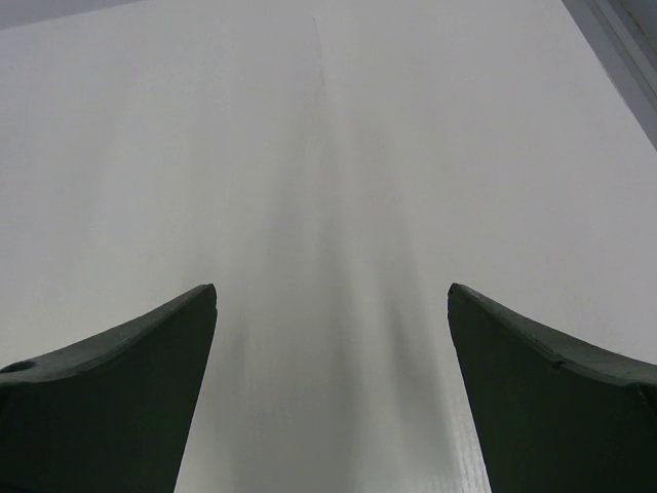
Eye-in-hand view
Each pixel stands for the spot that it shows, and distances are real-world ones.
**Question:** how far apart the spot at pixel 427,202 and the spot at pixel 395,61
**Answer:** My estimate is 147 millimetres.

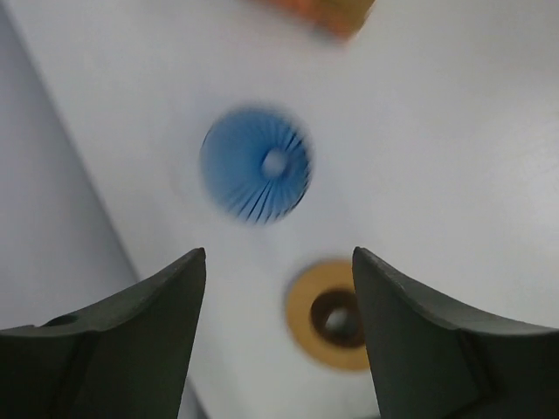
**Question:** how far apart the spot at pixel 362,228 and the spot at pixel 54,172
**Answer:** My estimate is 365 millimetres.

